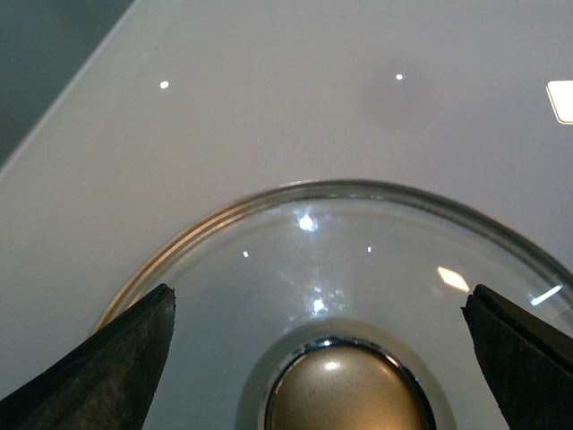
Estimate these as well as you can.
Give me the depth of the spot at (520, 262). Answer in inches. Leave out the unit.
7
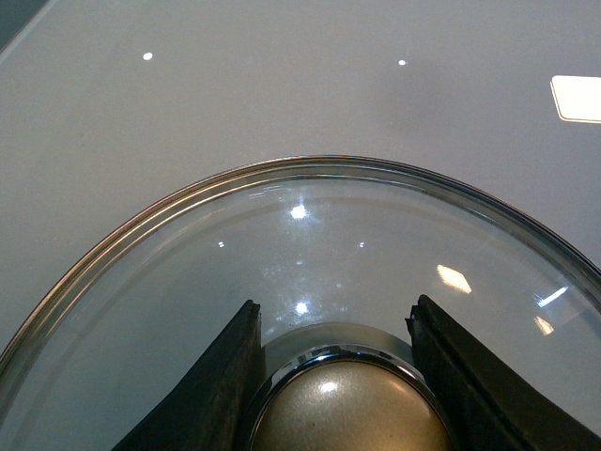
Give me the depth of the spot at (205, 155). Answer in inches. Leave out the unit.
8
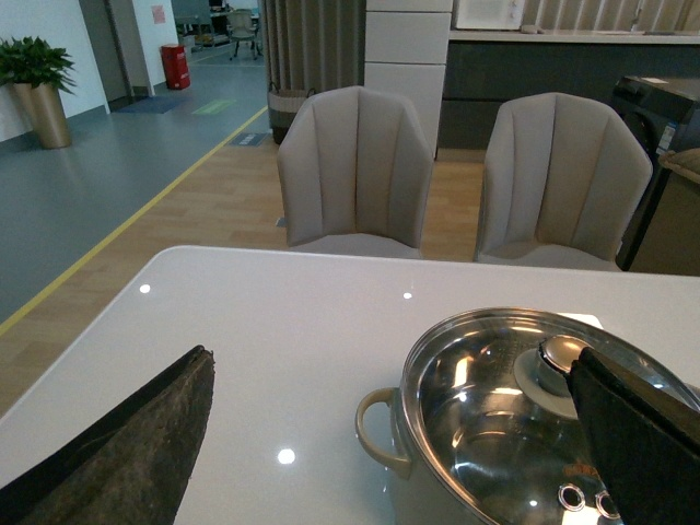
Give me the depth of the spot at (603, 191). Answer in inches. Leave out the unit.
52
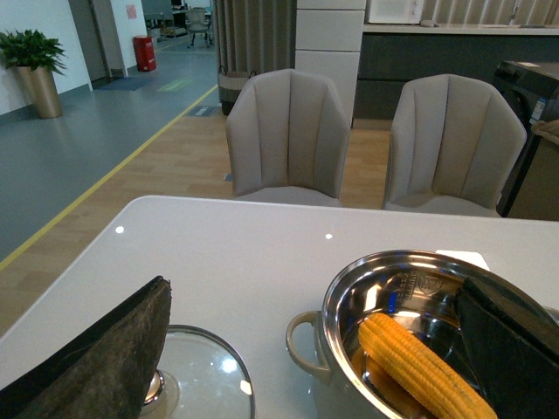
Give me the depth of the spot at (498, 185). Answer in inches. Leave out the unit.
52
